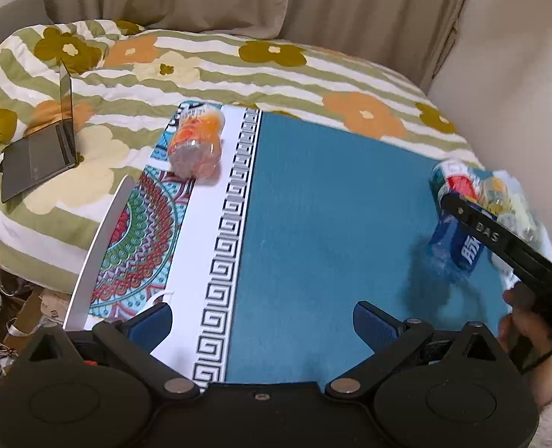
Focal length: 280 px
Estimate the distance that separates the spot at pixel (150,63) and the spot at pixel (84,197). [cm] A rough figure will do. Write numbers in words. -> sixty-three centimetres
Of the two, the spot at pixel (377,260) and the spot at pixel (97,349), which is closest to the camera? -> the spot at pixel (97,349)
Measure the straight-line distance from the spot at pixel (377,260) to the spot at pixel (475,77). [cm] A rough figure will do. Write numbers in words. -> one hundred twenty-six centimetres
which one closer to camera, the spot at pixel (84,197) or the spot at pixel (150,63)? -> the spot at pixel (84,197)
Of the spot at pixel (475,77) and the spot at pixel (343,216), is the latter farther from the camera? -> no
